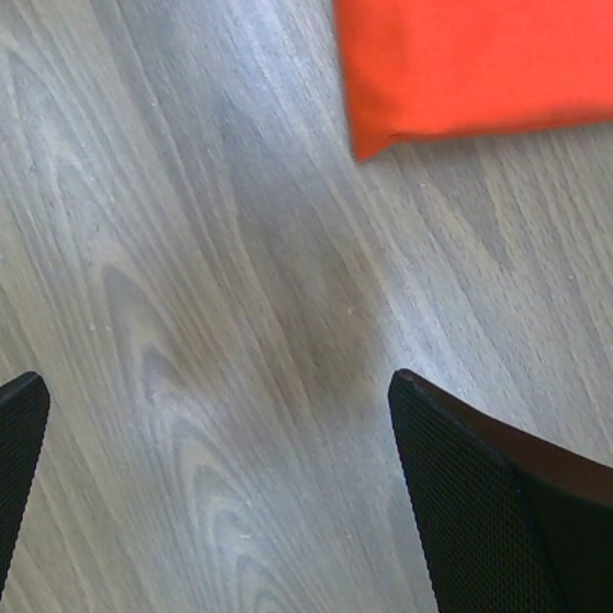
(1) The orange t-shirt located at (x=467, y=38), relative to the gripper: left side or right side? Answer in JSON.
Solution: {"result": "right"}
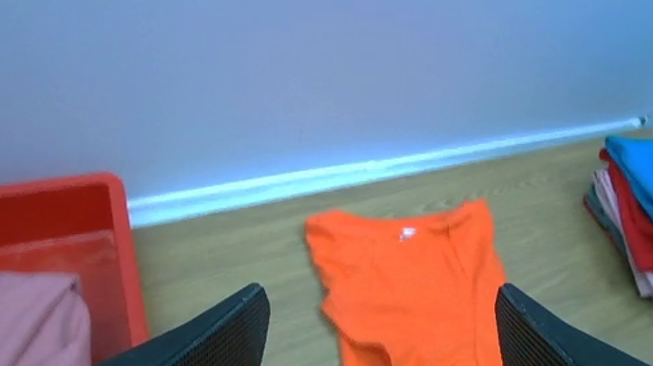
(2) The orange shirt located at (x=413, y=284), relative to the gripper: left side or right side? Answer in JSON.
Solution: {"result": "right"}
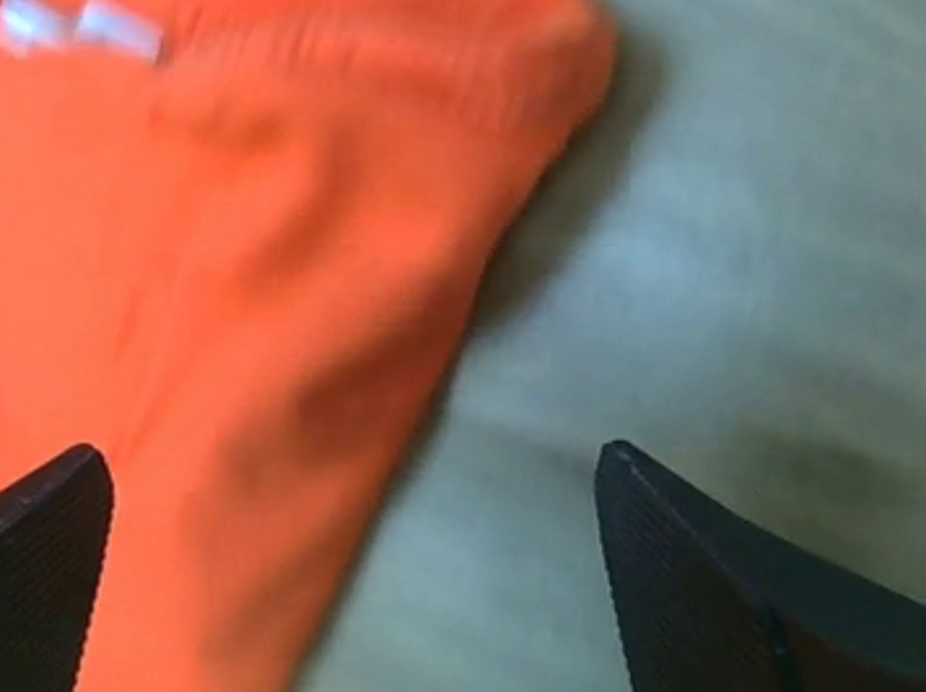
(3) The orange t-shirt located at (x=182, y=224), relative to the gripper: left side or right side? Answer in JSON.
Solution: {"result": "left"}
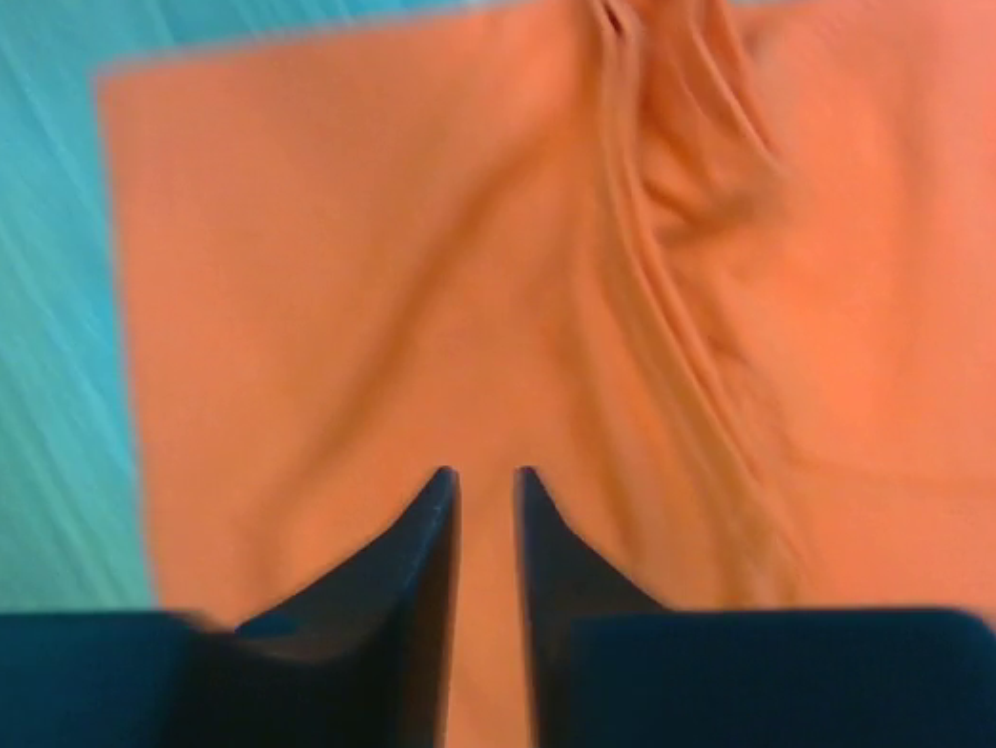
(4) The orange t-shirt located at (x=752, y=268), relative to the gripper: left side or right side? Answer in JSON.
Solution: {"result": "right"}
